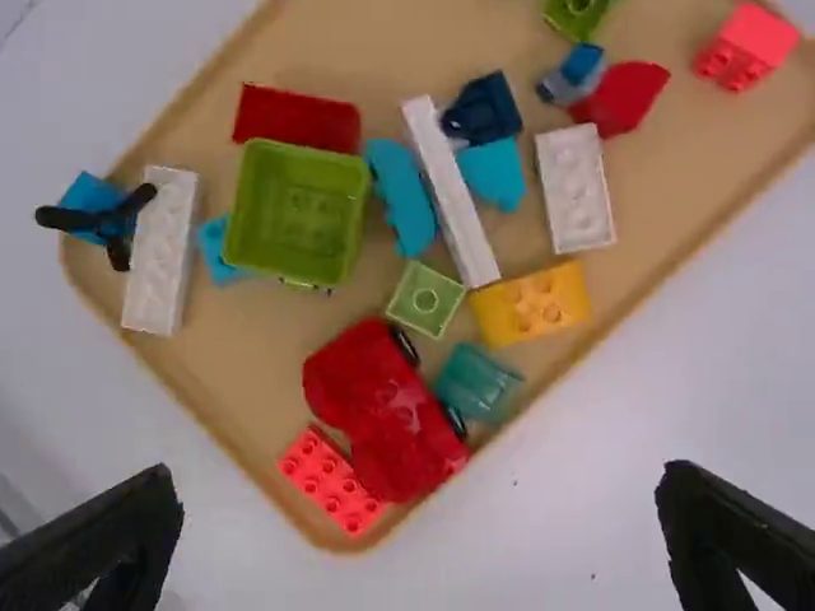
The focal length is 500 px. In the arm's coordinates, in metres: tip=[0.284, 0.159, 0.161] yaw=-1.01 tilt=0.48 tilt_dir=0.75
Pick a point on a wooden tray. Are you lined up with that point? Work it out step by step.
Wooden tray: pixel (243, 369)
Where the gripper would land: (453, 379)
Gap right in the picture ≈ -0.125 m
Gap up in the picture ≈ 0.004 m
Picture right, in the arm's axes = (cos(yaw), sin(yaw)) = (cos(-1.01), sin(-1.01)) = (0.532, -0.847)
Picture up, in the arm's axes = (-sin(yaw), cos(yaw)) = (0.847, 0.532)
Move = gap right · picture right + gap up · picture up = -0.125 · (0.532, -0.847) + 0.004 · (0.847, 0.532) = (-0.063, 0.108) m
Target = tip + move = (0.284, 0.159) + (-0.063, 0.108) = (0.221, 0.267) m
Length of the move = √((-0.063)² + 0.108²) = 0.125 m
Lined up (within 0.02 m)? 0.125 ≥ 0.02, so no
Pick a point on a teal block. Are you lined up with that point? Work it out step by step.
Teal block: pixel (478, 383)
Where the gripper would land: (453, 379)
Gap right in the picture ≈ 0.014 m
Gap up in the picture ≈ -0.003 m
Picture right, in the arm's axes = (cos(yaw), sin(yaw)) = (cos(-1.01), sin(-1.01)) = (0.532, -0.847)
Picture up, in the arm's axes = (-sin(yaw), cos(yaw)) = (0.847, 0.532)
Move = gap right · picture right + gap up · picture up = 0.014 · (0.532, -0.847) + (-0.003) · (0.847, 0.532) = (0.005, -0.013) m
Target = tip + move = (0.284, 0.159) + (0.005, -0.013) = (0.289, 0.146) m
Length of the move = √(0.005² + (-0.013)²) = 0.014 m
Lined up (within 0.02 m)? 0.014 < 0.02, so yes
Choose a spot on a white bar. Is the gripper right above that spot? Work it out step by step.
White bar: pixel (452, 191)
Where the gripper would land: (453, 379)
Gap right in the picture ≈ 0.002 m
Gap up in the picture ≈ 0.094 m
Picture right, in the arm's axes = (cos(yaw), sin(yaw)) = (cos(-1.01), sin(-1.01)) = (0.532, -0.847)
Picture up, in the arm's axes = (-sin(yaw), cos(yaw)) = (0.847, 0.532)
Move = gap right · picture right + gap up · picture up = 0.002 · (0.532, -0.847) + 0.094 · (0.847, 0.532) = (0.081, 0.048) m
Target = tip + move = (0.284, 0.159) + (0.081, 0.048) = (0.365, 0.207) m
Length of the move = √(0.081² + 0.048²) = 0.094 m
Lined up (within 0.02 m)? 0.094 ≥ 0.02, so no
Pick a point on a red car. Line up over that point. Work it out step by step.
Red car: pixel (383, 407)
Where the gripper would land: (453, 379)
Gap right in the picture ≈ -0.036 m
Gap up in the picture ≈ -0.014 m
Picture right, in the arm's axes = (cos(yaw), sin(yaw)) = (cos(-1.01), sin(-1.01)) = (0.532, -0.847)
Picture up, in the arm's axes = (-sin(yaw), cos(yaw)) = (0.847, 0.532)
Move = gap right · picture right + gap up · picture up = -0.036 · (0.532, -0.847) + (-0.014) · (0.847, 0.532) = (-0.031, 0.023) m
Target = tip + move = (0.284, 0.159) + (-0.031, 0.023) = (0.253, 0.182) m
Length of the move = √((-0.031)² + 0.023²) = 0.039 m
Lined up before the move (within 0.02 m)? 0.039 ≥ 0.02, so no
